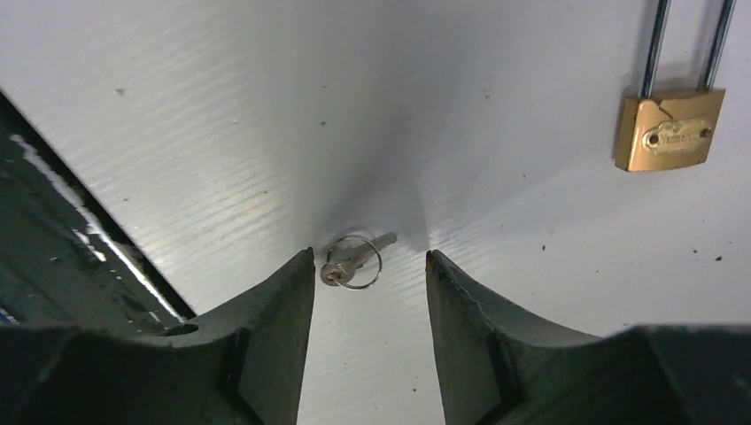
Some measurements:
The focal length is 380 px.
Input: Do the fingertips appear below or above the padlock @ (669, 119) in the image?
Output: The fingertips appear below the padlock @ (669, 119) in the image.
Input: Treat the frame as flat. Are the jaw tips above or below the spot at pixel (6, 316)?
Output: In the frame, the jaw tips are above the spot at pixel (6, 316).
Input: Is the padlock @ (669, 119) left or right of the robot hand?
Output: The padlock @ (669, 119) is positioned to the gripper's right.
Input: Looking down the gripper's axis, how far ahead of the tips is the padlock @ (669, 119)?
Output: Counting only the direction the gripper points, the padlock @ (669, 119) is ahead of the jaw tips by 0.025 m.
